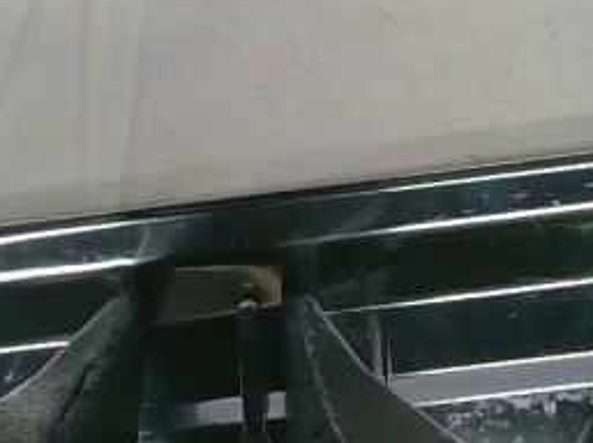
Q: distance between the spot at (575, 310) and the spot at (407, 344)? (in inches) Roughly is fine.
1 inch

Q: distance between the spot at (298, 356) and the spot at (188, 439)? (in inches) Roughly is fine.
2 inches

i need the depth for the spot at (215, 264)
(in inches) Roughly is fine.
6 inches

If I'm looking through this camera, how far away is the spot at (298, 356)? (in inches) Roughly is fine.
5 inches

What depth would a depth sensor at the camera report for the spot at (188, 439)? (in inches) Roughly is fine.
6 inches

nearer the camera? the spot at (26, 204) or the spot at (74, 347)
the spot at (74, 347)

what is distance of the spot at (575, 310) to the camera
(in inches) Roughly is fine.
6 inches

